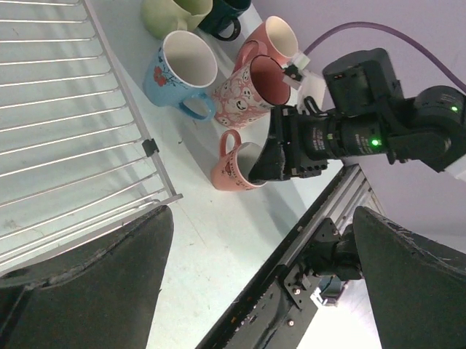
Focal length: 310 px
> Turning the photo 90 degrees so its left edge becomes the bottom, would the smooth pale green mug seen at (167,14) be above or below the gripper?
below
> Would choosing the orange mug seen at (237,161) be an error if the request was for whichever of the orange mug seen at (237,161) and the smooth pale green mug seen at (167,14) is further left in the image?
yes
